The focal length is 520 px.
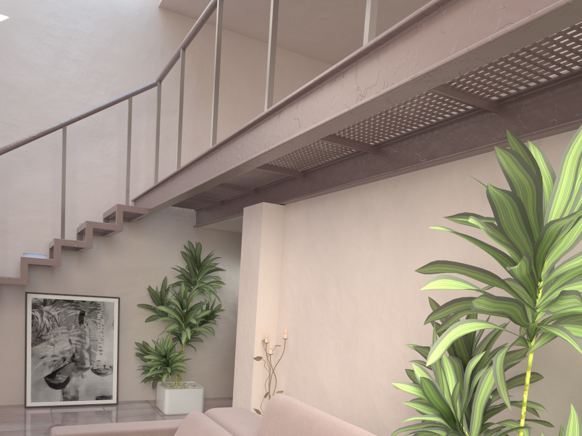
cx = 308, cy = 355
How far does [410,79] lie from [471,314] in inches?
32.7

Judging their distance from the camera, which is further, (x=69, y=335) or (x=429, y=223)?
(x=69, y=335)

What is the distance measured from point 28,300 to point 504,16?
5.09 metres

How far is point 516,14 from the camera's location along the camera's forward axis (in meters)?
1.28

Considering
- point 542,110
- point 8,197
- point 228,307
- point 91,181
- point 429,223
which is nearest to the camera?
point 542,110

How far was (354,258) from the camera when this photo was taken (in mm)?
3153

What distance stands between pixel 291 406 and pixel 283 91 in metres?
5.52

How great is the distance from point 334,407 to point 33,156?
4107 mm

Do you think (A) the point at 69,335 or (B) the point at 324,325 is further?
(A) the point at 69,335

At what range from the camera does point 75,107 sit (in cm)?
523

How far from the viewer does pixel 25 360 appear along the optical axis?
17.0 feet

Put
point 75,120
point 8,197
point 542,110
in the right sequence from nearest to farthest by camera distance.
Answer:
point 542,110 < point 75,120 < point 8,197

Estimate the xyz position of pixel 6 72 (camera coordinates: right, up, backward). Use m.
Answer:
(-2.88, 2.70, -4.91)

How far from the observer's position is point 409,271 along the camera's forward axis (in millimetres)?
2704

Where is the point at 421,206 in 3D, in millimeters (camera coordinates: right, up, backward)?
(576, 761, -2627)

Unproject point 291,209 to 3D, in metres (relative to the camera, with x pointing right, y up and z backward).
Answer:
(-0.13, 1.11, -3.89)

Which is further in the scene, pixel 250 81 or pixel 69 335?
pixel 250 81

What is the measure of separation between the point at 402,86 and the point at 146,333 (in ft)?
15.7

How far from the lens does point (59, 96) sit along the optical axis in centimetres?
515

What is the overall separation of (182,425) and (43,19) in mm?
4693

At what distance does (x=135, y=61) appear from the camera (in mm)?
5436

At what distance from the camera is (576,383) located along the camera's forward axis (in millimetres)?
1888

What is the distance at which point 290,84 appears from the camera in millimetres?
6293
